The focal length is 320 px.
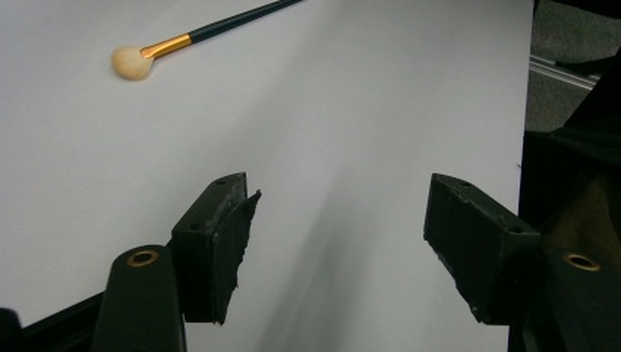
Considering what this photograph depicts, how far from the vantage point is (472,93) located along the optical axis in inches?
9.32

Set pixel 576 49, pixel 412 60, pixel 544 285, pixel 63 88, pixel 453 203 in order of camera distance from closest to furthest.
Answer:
1. pixel 544 285
2. pixel 453 203
3. pixel 63 88
4. pixel 412 60
5. pixel 576 49

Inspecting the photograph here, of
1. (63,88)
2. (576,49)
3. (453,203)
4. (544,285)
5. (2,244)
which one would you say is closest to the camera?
(544,285)

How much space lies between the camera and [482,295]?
73mm

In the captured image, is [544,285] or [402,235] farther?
[402,235]

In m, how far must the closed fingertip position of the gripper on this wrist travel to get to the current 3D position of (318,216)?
0.070

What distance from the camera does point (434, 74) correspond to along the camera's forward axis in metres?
0.243

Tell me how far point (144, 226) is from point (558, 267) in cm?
17.6

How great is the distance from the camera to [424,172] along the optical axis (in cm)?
20.1

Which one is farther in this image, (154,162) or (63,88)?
(63,88)

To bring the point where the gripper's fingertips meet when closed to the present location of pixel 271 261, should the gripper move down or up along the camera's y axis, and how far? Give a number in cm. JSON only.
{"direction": "down", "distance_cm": 3.8}

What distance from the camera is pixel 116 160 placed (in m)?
0.187

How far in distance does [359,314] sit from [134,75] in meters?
0.207

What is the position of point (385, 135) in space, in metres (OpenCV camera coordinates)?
(0.050, -0.027, 0.212)

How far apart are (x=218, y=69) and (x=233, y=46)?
2.6cm

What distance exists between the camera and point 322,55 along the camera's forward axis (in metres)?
0.243

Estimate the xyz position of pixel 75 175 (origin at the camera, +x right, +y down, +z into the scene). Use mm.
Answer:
(-135, 0, 181)

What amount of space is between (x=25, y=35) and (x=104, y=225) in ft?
0.562

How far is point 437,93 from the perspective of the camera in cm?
23.4

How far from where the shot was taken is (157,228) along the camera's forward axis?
17.1cm

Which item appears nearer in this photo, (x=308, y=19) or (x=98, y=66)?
(x=98, y=66)

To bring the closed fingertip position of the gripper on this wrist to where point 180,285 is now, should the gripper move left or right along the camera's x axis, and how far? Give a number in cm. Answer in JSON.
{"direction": "left", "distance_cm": 3.8}

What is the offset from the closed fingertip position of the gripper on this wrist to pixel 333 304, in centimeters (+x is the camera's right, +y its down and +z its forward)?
(0.2, 5.7, 4.6)

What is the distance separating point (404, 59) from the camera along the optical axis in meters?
0.248

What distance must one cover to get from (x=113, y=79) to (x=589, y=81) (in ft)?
5.457

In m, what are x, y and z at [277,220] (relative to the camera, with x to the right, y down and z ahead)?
(-0.019, 0.025, 0.178)

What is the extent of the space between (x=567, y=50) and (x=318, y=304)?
5.651ft
